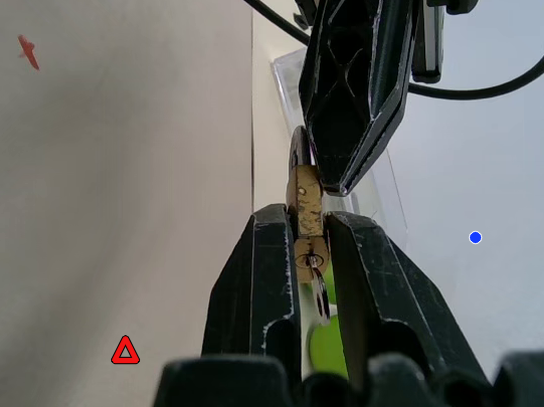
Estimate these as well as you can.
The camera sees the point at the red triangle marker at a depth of 7.5 inches.
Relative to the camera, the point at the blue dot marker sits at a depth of 23.5 inches.
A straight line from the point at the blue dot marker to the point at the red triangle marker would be 21.9 inches long.
